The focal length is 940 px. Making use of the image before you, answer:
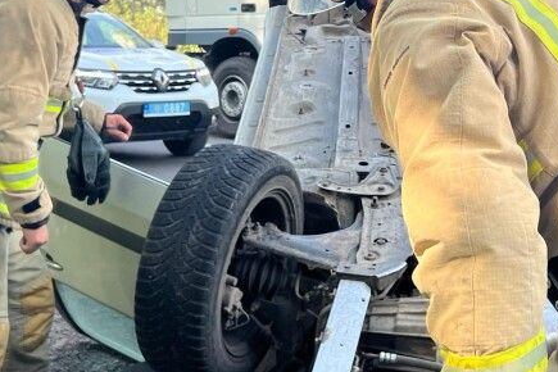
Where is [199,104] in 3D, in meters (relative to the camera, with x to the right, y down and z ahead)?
(-0.79, -0.81, 9.40)

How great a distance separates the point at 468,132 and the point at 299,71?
116 inches

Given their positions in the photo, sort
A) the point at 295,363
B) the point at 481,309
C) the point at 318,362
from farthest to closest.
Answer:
the point at 295,363 > the point at 318,362 > the point at 481,309

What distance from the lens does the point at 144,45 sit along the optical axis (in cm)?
1002

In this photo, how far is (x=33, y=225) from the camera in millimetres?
3084

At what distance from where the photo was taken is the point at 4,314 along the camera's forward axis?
10.4ft

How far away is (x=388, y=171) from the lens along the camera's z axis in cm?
349

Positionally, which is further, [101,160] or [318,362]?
[101,160]

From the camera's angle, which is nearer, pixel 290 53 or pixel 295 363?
pixel 295 363

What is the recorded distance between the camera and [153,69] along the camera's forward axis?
30.3 ft

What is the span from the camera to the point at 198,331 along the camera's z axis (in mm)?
2624

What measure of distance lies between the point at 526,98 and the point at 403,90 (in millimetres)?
192

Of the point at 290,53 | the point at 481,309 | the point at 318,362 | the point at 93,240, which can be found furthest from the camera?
the point at 290,53

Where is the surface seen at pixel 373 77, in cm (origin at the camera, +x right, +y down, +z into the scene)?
(16, -18, 156)

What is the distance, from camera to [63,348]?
450 centimetres

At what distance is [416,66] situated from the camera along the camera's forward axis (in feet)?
4.52

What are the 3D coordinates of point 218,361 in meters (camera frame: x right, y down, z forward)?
(-0.17, 0.50, 2.71)

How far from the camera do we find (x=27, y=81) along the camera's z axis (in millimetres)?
2971

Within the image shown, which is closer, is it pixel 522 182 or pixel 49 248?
pixel 522 182

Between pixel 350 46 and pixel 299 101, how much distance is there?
417 millimetres

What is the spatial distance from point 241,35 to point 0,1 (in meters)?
7.85

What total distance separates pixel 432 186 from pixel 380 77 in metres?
0.26

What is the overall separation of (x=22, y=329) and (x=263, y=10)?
7471mm
